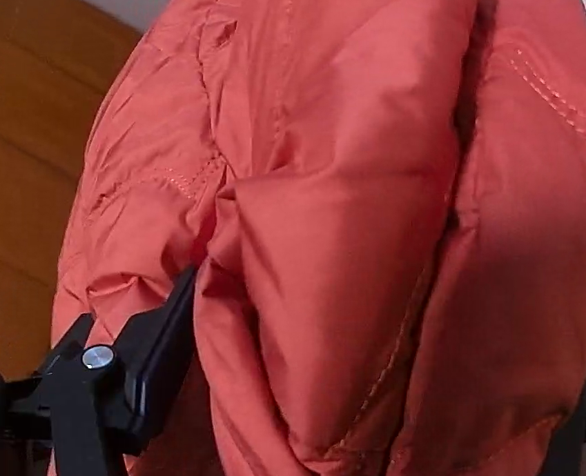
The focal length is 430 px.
* **depth of pixel [105, 69] (meters):** 1.6
* **pixel [15, 308] camera distance (meters):** 1.2
* **camera range to pixel [87, 32] (meters):** 1.6
* **distance pixel [15, 308] to pixel [87, 32] (meters):** 1.2
